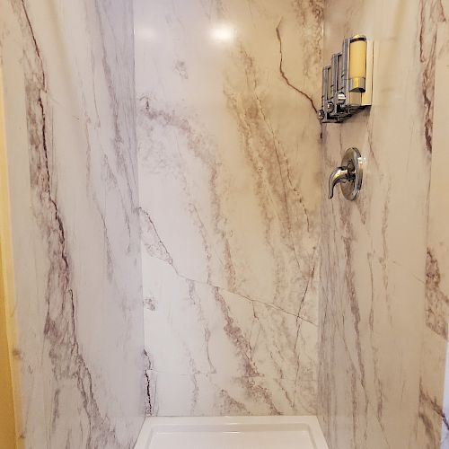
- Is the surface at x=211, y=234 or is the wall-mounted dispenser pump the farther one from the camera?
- the surface at x=211, y=234
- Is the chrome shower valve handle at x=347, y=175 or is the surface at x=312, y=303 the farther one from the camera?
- the surface at x=312, y=303
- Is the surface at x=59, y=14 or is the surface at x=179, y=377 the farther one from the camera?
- the surface at x=179, y=377
